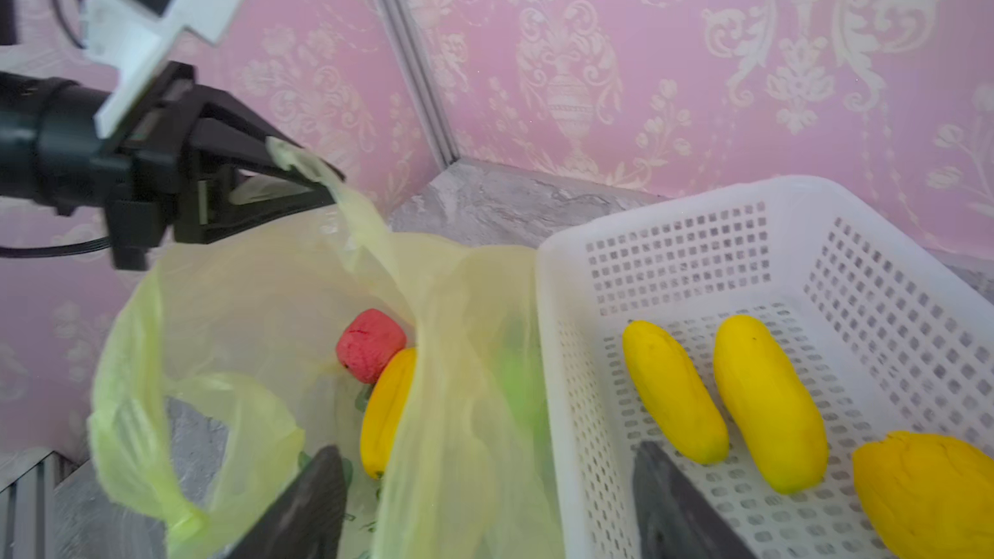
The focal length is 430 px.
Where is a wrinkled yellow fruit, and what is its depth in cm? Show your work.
Position in the image: (668, 383)
Edges: (646, 408), (699, 378)
Apparent span = √((699 − 646)² + (408 − 378)²) = 61 px
Actual span ≈ 4.7 cm
Distance from the camera = focal length × actual span / apparent span = 430 × 4.7 / 61 = 33.1 cm
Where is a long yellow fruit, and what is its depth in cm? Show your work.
Position in the image: (767, 399)
Edges: (735, 420), (802, 385)
Apparent span = √((802 − 735)² + (420 − 385)²) = 76 px
Actual span ≈ 5.2 cm
Distance from the camera = focal length × actual span / apparent span = 430 × 5.2 / 76 = 29.4 cm
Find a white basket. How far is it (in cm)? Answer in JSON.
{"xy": [909, 356], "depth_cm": 29.7}
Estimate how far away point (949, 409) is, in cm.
27.0
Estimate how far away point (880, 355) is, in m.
0.319
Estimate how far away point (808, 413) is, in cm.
29.2
